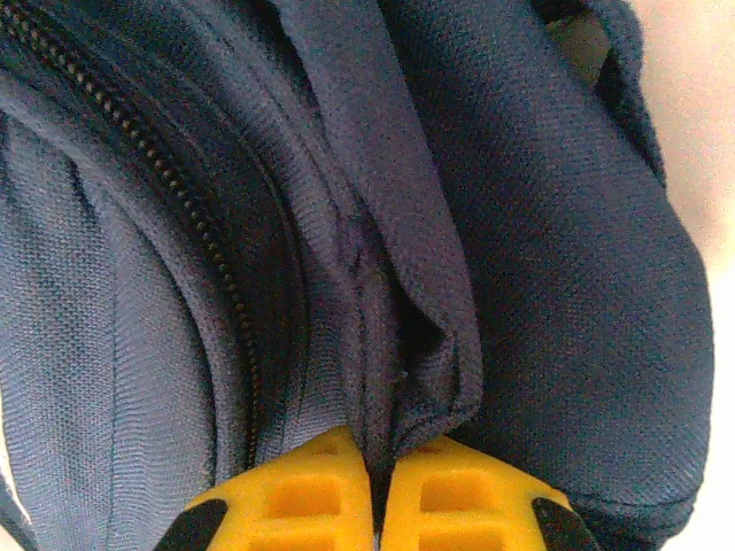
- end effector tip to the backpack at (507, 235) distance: 5.1 cm
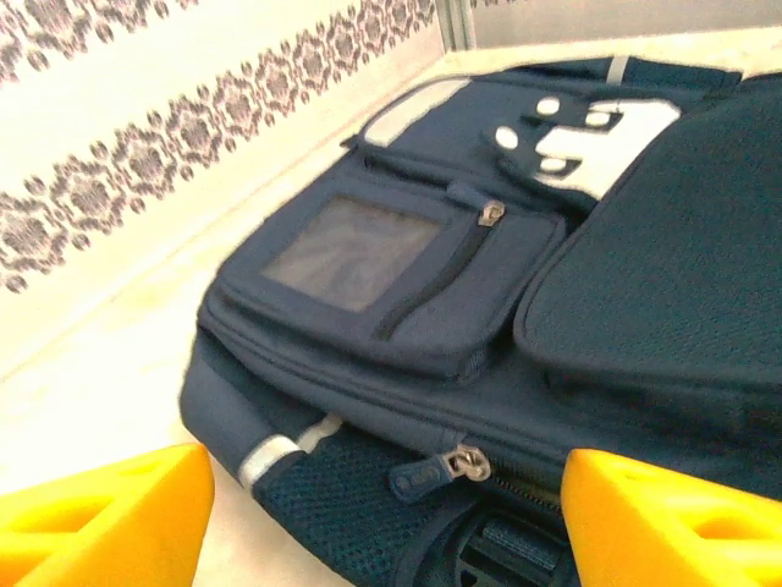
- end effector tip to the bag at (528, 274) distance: 13.2 cm
